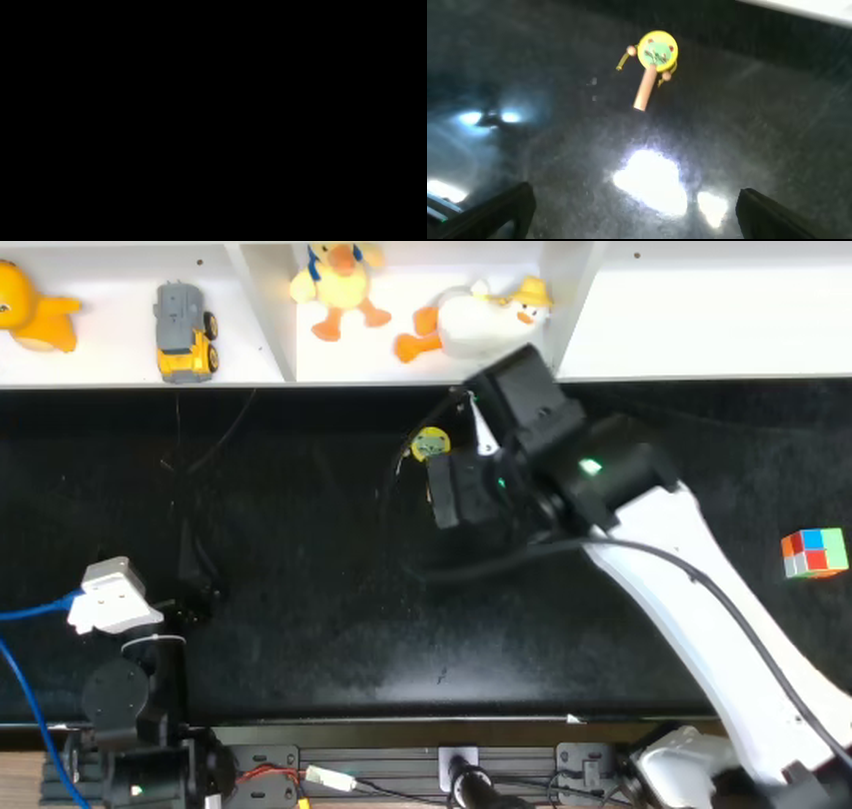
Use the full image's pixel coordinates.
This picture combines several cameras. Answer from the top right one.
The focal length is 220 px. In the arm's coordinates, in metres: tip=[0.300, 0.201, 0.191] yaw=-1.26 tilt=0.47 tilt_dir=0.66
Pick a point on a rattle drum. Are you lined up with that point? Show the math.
Rattle drum: pixel (653, 63)
Spot straight below the gripper: (663, 138)
Offset right in the picture ≈ -0.015 m
Offset up in the picture ≈ 0.091 m
Picture right, in the arm's axes = (cos(yaw), sin(yaw)) = (cos(-1.26), sin(-1.26)) = (0.306, -0.952)
Picture up, in the arm's axes = (-sin(yaw), cos(yaw)) = (0.952, 0.306)
Move = offset right · picture right + offset up · picture up = -0.015 · (0.306, -0.952) + 0.091 · (0.952, 0.306) = (0.082, 0.042) m
New position = tip + move = (0.300, 0.201) + (0.082, 0.042) = (0.382, 0.243) m
Length of the move = √(0.082² + 0.042²) = 0.092 m
Lined up (within 0.02 m)? 0.092 ≥ 0.02, so no
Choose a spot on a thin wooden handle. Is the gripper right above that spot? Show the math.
Thin wooden handle: pixel (644, 91)
Spot straight below the gripper: (663, 138)
Offset right in the picture ≈ -0.025 m
Offset up in the picture ≈ 0.057 m
Picture right, in the arm's axes = (cos(yaw), sin(yaw)) = (cos(-1.26), sin(-1.26)) = (0.306, -0.952)
Picture up, in the arm's axes = (-sin(yaw), cos(yaw)) = (0.952, 0.306)
Move = offset right · picture right + offset up · picture up = -0.025 · (0.306, -0.952) + 0.057 · (0.952, 0.306) = (0.047, 0.041) m
New position = tip + move = (0.300, 0.201) + (0.047, 0.041) = (0.347, 0.242) m
Length of the move = √(0.047² + 0.041²) = 0.062 m
Lined up (within 0.02 m)? 0.062 ≥ 0.02, so no
